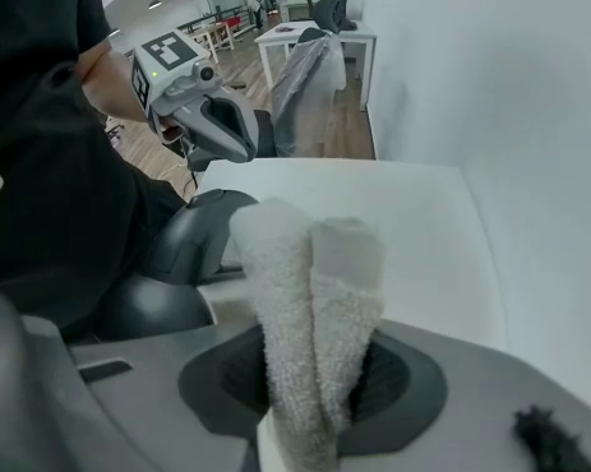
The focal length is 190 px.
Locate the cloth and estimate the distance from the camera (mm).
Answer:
[314, 309], 74 mm

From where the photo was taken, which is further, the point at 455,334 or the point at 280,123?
the point at 280,123

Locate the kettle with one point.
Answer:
(183, 258)

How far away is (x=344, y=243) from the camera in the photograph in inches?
3.05

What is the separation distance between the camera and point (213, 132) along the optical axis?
18.4 cm

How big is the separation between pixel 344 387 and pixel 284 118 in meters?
0.967

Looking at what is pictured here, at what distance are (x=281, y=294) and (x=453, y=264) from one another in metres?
0.326

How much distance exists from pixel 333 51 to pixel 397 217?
2.258 ft

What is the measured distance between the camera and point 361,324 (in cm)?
7.0

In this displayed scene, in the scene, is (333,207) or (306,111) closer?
(333,207)

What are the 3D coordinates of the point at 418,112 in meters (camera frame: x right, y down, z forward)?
(0.443, -0.444, 0.534)

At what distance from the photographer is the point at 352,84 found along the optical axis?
184.9cm

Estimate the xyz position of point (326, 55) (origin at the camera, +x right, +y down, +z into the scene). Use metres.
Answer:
(0.099, -0.668, 0.531)

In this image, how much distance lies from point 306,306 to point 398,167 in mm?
393

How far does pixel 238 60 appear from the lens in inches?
102.35

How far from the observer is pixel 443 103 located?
36.5 centimetres

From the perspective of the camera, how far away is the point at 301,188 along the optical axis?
1.188 feet

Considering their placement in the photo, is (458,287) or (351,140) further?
(351,140)

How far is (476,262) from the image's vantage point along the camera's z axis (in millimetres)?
254
